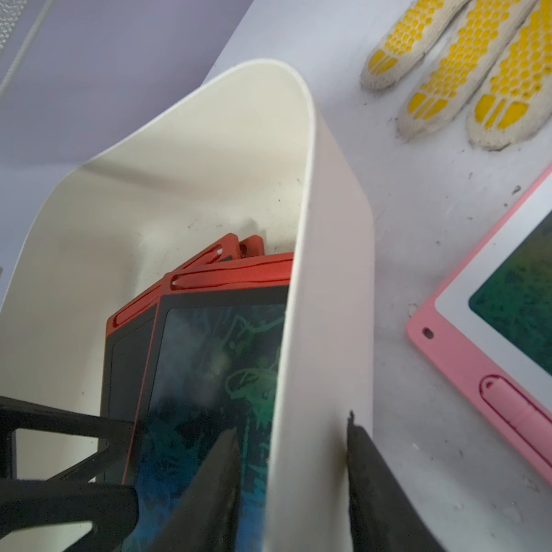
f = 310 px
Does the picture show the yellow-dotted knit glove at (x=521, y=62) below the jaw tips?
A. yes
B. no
B
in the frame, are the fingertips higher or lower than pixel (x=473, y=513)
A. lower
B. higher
B
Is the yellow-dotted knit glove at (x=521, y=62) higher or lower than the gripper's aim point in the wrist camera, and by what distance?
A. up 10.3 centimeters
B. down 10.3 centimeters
A
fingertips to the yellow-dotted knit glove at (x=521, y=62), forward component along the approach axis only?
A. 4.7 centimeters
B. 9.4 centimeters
B
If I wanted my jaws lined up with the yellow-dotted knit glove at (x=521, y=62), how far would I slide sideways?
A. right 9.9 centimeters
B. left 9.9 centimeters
A
